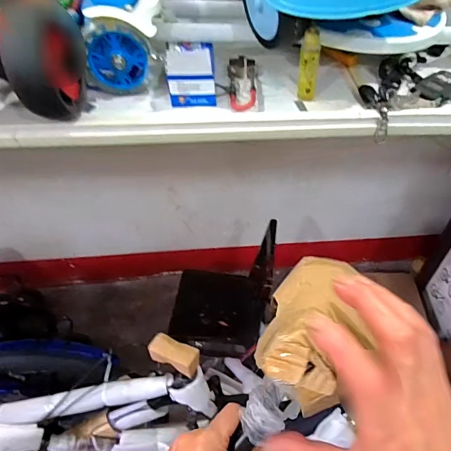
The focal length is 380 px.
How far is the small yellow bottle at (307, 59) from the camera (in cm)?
60.7
